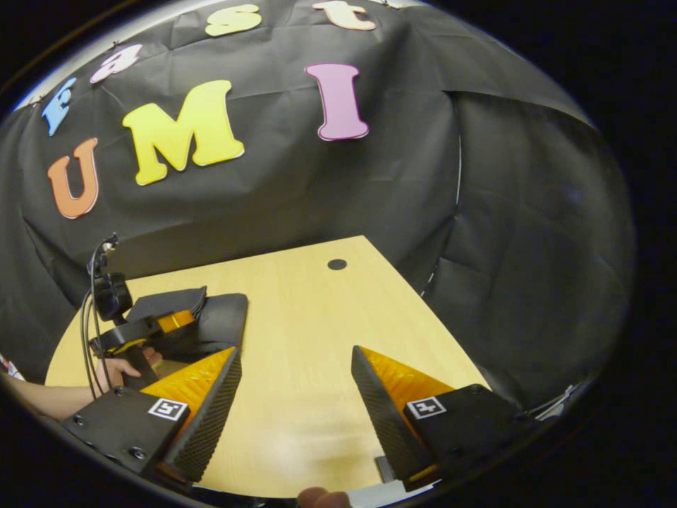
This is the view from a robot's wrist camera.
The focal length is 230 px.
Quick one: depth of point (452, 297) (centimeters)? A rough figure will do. Roughly 89 cm.
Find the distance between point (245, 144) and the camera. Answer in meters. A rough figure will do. It's about 0.51 m away.
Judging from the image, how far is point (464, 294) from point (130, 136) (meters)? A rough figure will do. It's about 1.37 m.
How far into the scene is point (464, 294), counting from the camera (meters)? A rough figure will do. Roughly 0.85 m.
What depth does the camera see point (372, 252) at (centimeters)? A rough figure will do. About 65 cm from the camera.
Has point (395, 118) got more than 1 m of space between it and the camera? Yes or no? No
